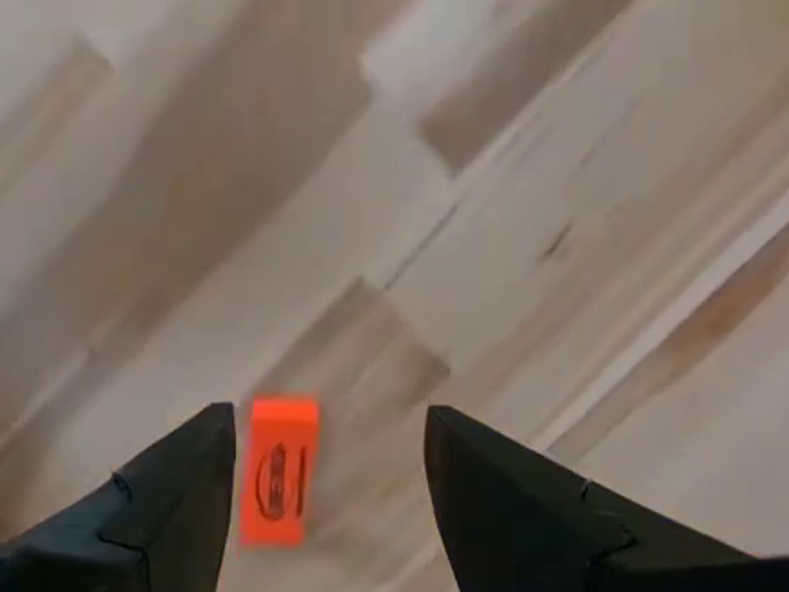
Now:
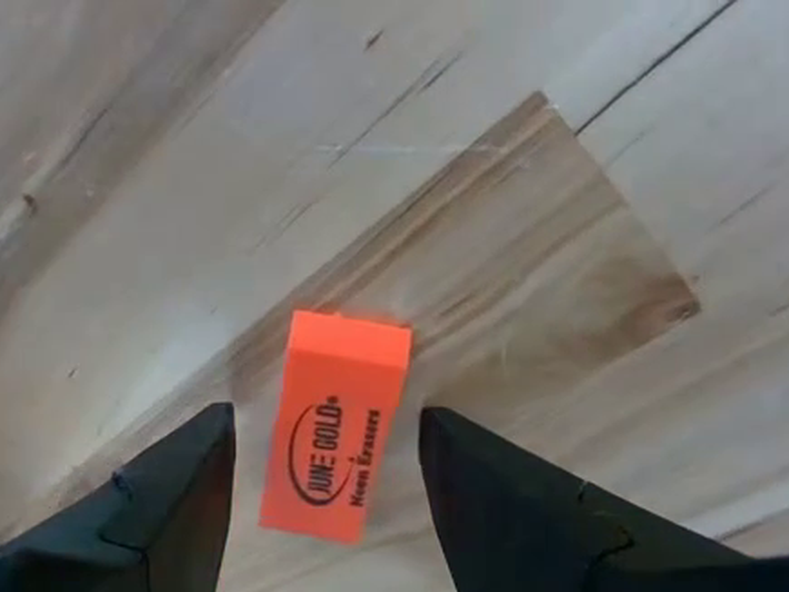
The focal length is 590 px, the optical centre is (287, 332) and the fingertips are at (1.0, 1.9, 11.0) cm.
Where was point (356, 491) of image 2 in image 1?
[301, 503]
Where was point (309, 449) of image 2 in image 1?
[268, 480]
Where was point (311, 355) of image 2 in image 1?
[265, 420]
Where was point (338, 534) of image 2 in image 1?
[287, 541]
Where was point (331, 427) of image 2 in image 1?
[279, 464]
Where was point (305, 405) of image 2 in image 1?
[264, 451]
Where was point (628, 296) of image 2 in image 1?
[416, 372]
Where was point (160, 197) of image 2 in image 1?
[174, 342]
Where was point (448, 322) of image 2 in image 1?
[334, 396]
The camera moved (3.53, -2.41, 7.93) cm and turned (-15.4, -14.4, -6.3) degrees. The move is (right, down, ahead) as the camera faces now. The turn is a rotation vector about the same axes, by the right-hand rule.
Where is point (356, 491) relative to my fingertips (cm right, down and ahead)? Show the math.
In image 1: (301, 503)
Lens distortion: small
Corrected for the turn = (301, 503) rotated by (15.4, 14.4, 6.3) degrees = (440, 351)
Parallax in y = 351 - 491 = -140 px
Pixels from centre = 351 - 332 = 19 px
Depth = (focal length * move down - pixels from centre * move ahead) / parallax = (590 * (-2.41) - 19 * 7.93) / (-140) = (-1421.9 - 150.67) / (-140) = -1572.57 / (-140) = 11.2 cm
Right of the camera = (x - centre x) * depth / focal length = (356 - 287) * 11.2 / 590 = 1.3 cm
Down from the camera = (y - centre y) * depth / focal length = (491 - 332) * 11.2 / 590 = 3.0 cm
From the fingertips = (right, down, depth) - fingertips = (1.3, 3.0, 11.2) - (1.0, 1.9, 11.0) = (0.3, 1.1, 0.2) cm
Between the fingers? maybe
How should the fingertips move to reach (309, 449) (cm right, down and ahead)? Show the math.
In image 1: (268, 480)
Lens distortion: small
Corrected for the turn = (268, 480) rotated by (15.4, 14.4, 6.3) degrees = (410, 325)
Parallax in y = 325 - 449 = -124 px
Pixels from centre = 325 - 332 = -7 px
Depth = (focal length * move down - pixels from centre * move ahead) / parallax = (590 * (-2.41) - (-7) * 7.93) / (-124) = (-1421.9 - (-55.51)) / (-124) = -1366.39 / (-124) = 11.0 cm
Right of the camera = (x - centre x) * depth / focal length = (309 - 287) * 11.0 / 590 = 0.4 cm
Down from the camera = (y - centre y) * depth / focal length = (449 - 332) * 11.0 / 590 = 2.2 cm
From the fingertips = (right, down, depth) - fingertips = (0.4, 2.2, 11.0) - (1.0, 1.9, 11.0) = (-0.6, 0.3, 0.0) cm
Between the fingers? yes
